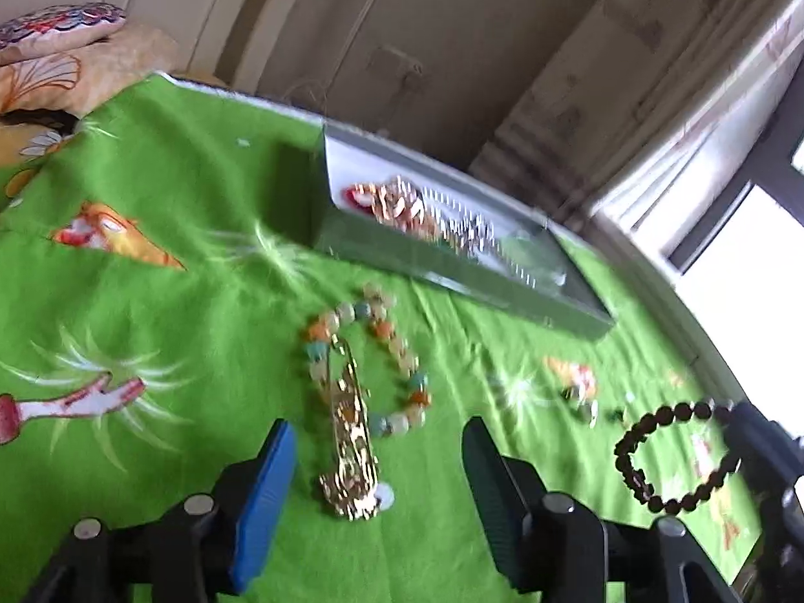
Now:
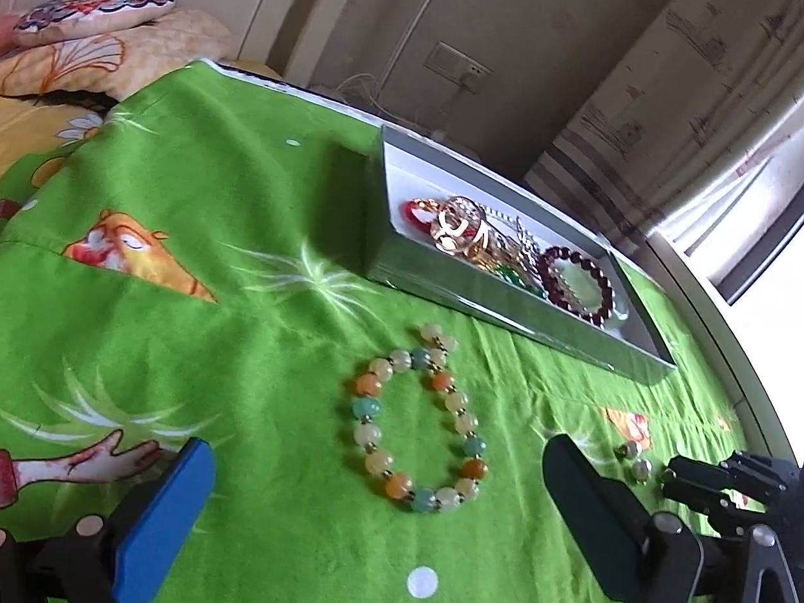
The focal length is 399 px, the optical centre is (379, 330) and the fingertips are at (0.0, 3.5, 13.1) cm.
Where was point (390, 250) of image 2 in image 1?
[333, 226]
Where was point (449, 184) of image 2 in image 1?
[388, 172]
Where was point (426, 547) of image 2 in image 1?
[380, 465]
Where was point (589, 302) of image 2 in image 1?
[526, 269]
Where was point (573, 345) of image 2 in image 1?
[511, 304]
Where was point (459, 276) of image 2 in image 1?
[398, 247]
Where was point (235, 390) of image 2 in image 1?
[204, 338]
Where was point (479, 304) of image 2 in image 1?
[417, 269]
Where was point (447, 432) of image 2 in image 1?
[392, 370]
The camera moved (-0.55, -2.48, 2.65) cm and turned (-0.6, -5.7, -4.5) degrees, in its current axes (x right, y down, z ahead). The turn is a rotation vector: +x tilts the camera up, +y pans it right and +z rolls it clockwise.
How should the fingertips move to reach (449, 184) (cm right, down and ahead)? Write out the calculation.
Same point in image 1: (388, 172)
Lens distortion: too large to triangulate
Depth ≈ 33.5 cm
Right of the camera ≈ 6.2 cm
Down from the camera ≈ -13.0 cm
From the fingertips = (right, down, depth) - fingertips = (6.2, -13.0, 33.5) - (0.0, 3.5, 13.1) = (6.2, -16.5, 20.4) cm
Would closing now pinch that exact spot? no
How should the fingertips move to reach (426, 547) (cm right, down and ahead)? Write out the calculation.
Same point in image 1: (380, 465)
Lens distortion: too large to triangulate
Depth ≈ 12.7 cm
Right of the camera ≈ 1.7 cm
Down from the camera ≈ 7.8 cm
From the fingertips = (right, down, depth) - fingertips = (1.7, 7.8, 12.7) - (0.0, 3.5, 13.1) = (1.7, 4.3, -0.4) cm
Would closing now pinch that exact spot? no
